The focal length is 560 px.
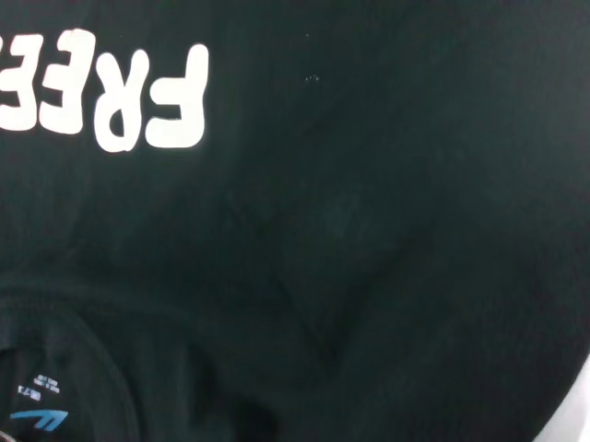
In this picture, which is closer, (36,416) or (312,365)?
(312,365)

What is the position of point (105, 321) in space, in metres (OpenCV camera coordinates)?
(-0.094, 0.048, 0.271)

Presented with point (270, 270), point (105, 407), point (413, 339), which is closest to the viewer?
point (413, 339)

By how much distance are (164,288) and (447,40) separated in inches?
6.24

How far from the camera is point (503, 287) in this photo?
18.7 cm

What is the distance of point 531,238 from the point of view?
0.18m

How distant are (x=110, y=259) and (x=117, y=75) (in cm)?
9.1

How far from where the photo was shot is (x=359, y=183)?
0.21m

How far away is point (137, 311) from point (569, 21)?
210 millimetres

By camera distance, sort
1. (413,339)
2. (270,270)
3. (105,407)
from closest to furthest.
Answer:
(413,339), (270,270), (105,407)

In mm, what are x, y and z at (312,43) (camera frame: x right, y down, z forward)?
(5, -73, 227)

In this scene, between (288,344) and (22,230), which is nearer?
(288,344)

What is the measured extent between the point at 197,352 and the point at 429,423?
4.04 inches

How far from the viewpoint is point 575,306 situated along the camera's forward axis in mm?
177

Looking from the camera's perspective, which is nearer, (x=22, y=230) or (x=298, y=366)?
(x=298, y=366)

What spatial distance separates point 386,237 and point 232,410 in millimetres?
98

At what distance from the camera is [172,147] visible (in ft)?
0.85

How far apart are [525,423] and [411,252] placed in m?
0.07

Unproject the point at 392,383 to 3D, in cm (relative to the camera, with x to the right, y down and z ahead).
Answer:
(3.3, 5.8, 20.3)

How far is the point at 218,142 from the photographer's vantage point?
0.808 ft

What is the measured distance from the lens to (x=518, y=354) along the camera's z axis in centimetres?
18.4

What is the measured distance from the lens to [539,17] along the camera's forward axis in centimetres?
18.6

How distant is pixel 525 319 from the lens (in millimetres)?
183
